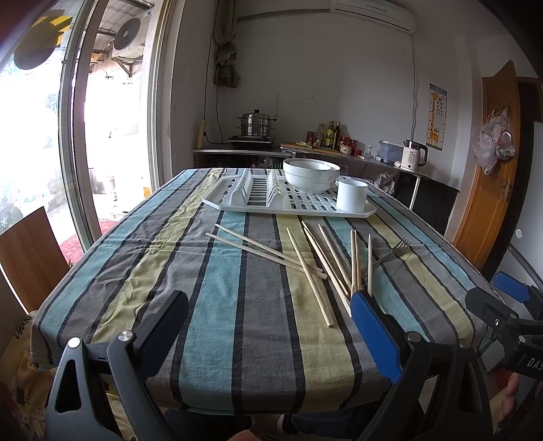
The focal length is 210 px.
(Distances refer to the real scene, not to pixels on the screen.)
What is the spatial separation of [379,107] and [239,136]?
1.279 m

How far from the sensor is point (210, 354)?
151mm

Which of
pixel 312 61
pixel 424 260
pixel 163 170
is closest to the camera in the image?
pixel 424 260

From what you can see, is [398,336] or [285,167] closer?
[398,336]

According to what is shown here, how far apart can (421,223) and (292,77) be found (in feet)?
5.560

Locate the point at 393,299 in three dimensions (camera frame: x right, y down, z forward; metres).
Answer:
(0.157, 0.083, 0.220)

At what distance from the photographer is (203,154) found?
5.009ft

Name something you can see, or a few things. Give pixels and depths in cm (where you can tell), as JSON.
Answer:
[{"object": "orange door", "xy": [492, 169]}, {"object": "dark metal fork", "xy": [395, 250], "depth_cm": 32.0}, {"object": "white drying rack", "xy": [237, 200], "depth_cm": 41.4}, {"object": "steamer pot", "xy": [255, 125], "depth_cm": 142.2}, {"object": "white cylindrical cup", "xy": [352, 195], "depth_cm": 41.1}, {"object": "kettle", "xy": [412, 159], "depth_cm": 120.3}]

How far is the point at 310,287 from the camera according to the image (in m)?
0.239

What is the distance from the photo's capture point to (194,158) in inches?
56.90

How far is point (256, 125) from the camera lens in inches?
56.01

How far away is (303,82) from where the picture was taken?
1.466m

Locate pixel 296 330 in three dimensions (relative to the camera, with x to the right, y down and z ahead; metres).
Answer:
(0.027, 0.092, 0.182)

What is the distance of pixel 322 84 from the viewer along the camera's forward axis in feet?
4.747

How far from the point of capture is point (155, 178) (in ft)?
3.978

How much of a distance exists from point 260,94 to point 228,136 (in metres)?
0.494

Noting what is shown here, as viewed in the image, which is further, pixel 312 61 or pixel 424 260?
pixel 312 61

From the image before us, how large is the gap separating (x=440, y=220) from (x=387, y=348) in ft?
7.496
